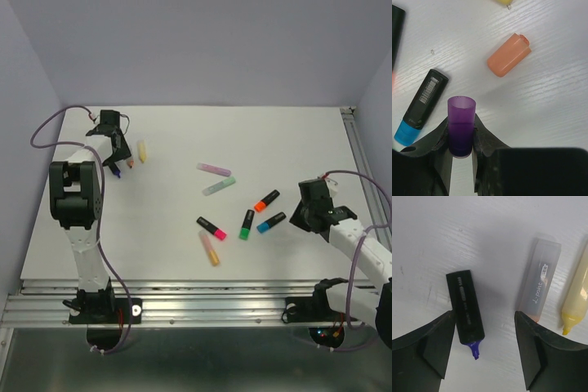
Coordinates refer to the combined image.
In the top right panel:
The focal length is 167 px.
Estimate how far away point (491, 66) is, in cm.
16.5
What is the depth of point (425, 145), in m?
0.080
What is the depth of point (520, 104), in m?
0.186
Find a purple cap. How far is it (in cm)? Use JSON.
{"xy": [461, 114], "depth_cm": 9.9}
